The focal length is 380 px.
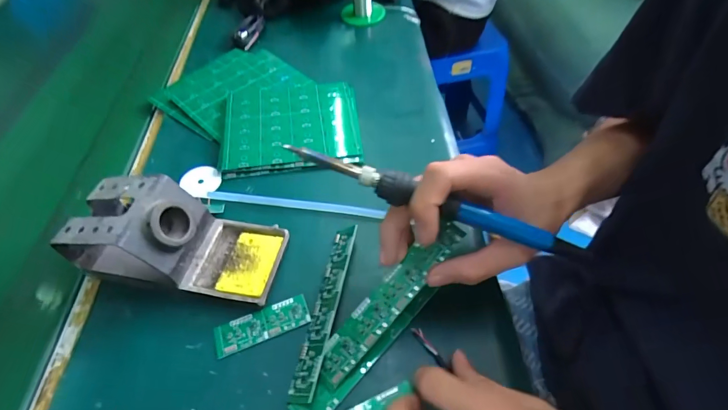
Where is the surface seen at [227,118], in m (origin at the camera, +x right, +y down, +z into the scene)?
(-0.157, -0.099, 0.438)

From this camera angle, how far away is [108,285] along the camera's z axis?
329mm

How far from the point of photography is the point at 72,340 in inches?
11.84

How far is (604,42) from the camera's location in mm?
1321

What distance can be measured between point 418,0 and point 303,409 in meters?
0.939

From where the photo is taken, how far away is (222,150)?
0.415 metres

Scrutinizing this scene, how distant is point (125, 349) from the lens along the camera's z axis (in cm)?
29.1

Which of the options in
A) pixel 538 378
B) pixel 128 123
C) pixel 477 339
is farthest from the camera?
pixel 128 123

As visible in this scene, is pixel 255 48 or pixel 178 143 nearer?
pixel 178 143

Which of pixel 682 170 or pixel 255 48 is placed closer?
pixel 682 170

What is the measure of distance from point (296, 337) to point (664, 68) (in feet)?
1.140

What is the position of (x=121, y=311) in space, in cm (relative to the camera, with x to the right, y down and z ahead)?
(-19.9, 8.8, 31.5)

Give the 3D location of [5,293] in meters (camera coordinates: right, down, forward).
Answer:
(-0.811, 0.201, 0.866)

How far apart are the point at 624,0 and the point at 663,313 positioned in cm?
140.4

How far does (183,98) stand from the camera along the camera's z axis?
46.6 cm

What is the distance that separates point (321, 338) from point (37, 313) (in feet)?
3.229

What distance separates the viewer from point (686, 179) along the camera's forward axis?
0.294 metres

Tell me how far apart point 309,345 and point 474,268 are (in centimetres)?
13.3

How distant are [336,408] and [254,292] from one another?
0.105 meters

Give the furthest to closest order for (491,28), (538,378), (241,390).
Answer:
1. (491,28)
2. (538,378)
3. (241,390)

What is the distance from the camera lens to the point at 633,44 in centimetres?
31.2

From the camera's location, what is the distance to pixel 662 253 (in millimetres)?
333

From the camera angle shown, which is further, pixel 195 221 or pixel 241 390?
pixel 195 221
